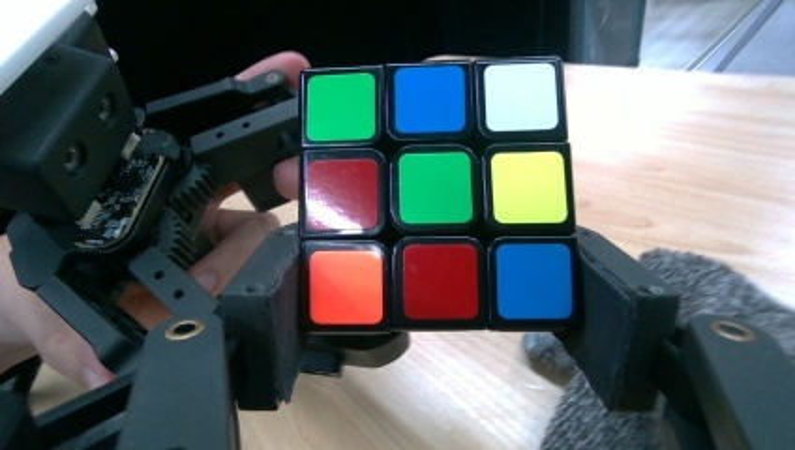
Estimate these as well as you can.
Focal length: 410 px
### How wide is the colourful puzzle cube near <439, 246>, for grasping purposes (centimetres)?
5.8 centimetres

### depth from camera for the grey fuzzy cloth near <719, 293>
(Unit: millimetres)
170 millimetres

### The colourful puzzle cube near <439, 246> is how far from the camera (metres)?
0.086 metres

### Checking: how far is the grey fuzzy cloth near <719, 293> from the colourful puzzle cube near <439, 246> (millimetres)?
155 millimetres

